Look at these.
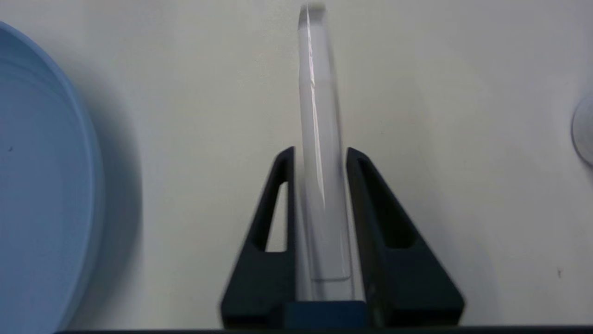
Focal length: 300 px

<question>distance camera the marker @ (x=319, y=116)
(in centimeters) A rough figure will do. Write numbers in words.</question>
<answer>twelve centimetres</answer>
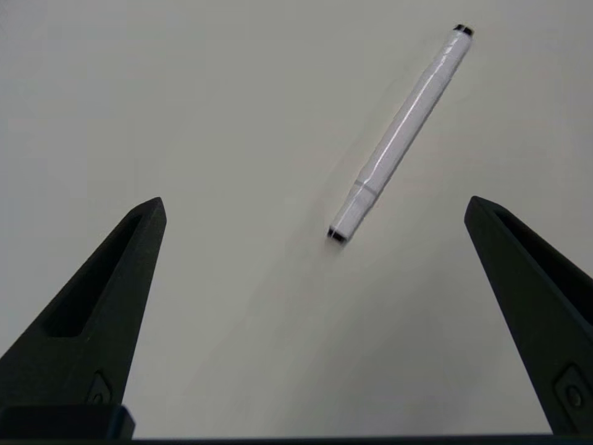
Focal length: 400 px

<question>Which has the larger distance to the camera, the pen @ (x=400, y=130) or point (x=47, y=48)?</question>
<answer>point (x=47, y=48)</answer>
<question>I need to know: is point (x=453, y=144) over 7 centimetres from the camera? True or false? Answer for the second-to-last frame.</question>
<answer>true</answer>
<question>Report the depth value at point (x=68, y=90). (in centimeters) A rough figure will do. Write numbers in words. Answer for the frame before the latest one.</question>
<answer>fourteen centimetres</answer>
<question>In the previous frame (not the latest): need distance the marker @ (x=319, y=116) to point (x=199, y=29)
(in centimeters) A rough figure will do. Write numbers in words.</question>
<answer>nine centimetres</answer>
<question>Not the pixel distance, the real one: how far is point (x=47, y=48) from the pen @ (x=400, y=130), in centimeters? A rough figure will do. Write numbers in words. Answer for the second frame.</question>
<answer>twenty-eight centimetres</answer>
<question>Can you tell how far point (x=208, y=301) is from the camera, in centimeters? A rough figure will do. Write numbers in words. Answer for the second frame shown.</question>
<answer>twenty-seven centimetres</answer>
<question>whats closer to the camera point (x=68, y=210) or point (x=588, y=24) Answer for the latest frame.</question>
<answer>point (x=588, y=24)</answer>
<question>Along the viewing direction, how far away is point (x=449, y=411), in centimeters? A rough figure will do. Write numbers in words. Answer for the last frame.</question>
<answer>twenty-four centimetres</answer>
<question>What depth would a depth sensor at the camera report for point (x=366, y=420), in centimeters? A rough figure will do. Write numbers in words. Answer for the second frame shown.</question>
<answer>twenty-four centimetres</answer>
